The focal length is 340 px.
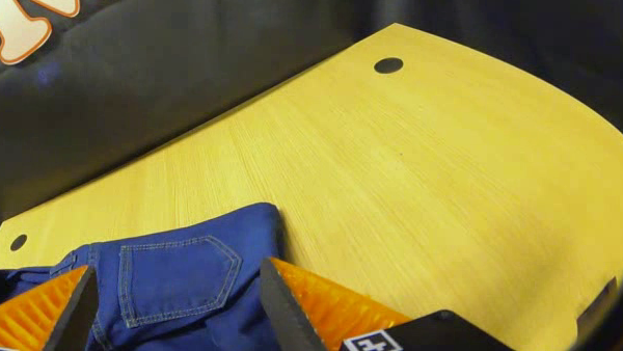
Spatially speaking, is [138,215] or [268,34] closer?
[138,215]

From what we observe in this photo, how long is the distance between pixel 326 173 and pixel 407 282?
194 mm

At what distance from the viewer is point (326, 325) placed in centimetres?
11.0

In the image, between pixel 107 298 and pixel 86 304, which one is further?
pixel 107 298

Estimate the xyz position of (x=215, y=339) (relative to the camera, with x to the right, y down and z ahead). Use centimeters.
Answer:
(-6.8, 16.9, 26.0)

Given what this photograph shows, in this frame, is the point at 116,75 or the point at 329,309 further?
the point at 116,75

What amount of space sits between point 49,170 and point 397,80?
684 millimetres

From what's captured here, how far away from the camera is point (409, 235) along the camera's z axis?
0.33m

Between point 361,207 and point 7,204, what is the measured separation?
2.284 feet

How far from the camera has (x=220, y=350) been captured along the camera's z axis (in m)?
0.26

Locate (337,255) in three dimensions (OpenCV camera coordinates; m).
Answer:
(0.032, 0.091, 0.333)

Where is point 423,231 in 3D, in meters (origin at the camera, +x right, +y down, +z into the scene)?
(0.119, 0.065, 0.325)

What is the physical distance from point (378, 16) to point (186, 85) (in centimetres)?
47.6

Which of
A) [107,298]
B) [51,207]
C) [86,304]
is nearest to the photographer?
[86,304]

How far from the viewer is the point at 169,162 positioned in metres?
0.56

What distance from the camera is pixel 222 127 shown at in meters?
0.59

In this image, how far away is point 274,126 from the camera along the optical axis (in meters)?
0.55

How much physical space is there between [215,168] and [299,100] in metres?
0.21

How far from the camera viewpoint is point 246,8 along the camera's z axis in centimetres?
53.2

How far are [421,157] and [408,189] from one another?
0.06 m

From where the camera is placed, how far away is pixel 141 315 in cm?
23.9

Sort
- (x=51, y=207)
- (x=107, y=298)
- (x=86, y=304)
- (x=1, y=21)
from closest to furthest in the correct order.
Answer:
(x=86, y=304) < (x=107, y=298) < (x=1, y=21) < (x=51, y=207)

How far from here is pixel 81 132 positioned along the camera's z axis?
50.2 centimetres
